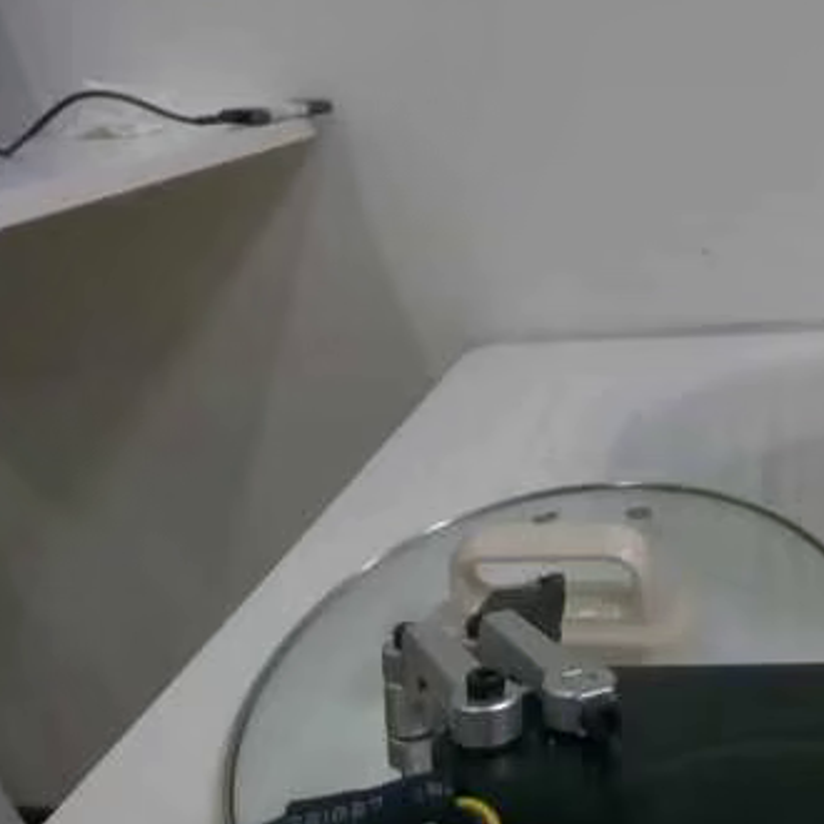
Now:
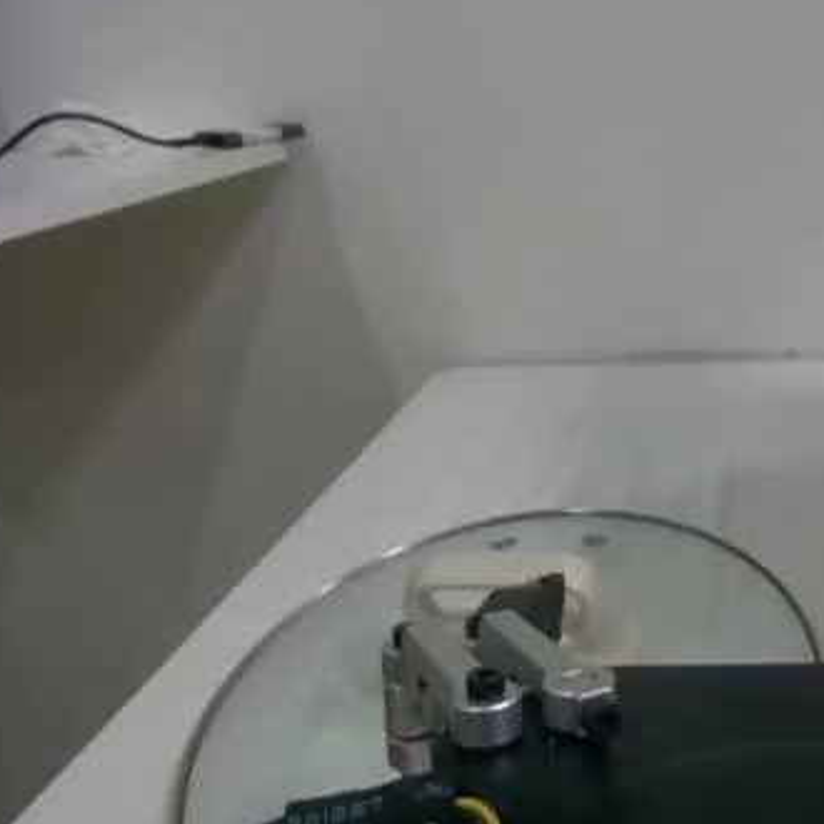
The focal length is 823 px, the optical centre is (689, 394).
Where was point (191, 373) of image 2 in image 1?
[225, 354]
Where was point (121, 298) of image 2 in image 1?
[155, 281]
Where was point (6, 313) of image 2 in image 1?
[44, 298]
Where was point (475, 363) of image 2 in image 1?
[508, 338]
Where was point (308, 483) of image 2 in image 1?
[344, 463]
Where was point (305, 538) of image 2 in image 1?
[345, 514]
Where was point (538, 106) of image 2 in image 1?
[567, 72]
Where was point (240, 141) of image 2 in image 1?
[267, 117]
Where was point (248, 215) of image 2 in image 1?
[278, 194]
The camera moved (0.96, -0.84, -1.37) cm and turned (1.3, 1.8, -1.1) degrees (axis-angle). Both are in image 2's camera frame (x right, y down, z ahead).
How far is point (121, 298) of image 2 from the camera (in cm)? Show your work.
Match in image 1: (155, 281)
Lens distortion: small
Without the rotation = (155, 281) rotated by (-1.3, -1.8, 1.1) degrees = (121, 287)
Parallax in y = 287 − 298 = -11 px
Pixels from centre = 287 − 394 = -107 px
Depth = (focal length × move down − pixels from centre × move ahead) ÷ parallax = (823 × (-0.84) − (-107) × (-1.37)) ÷ (-11) = (-691.32 − 146.59) ÷ (-11) = -837.91 ÷ (-11) = 76.2 cm
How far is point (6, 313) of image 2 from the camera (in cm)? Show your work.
Match in image 1: (44, 298)
Lens distortion: too large to triangulate
Depth by eye ≈ 76.5 cm
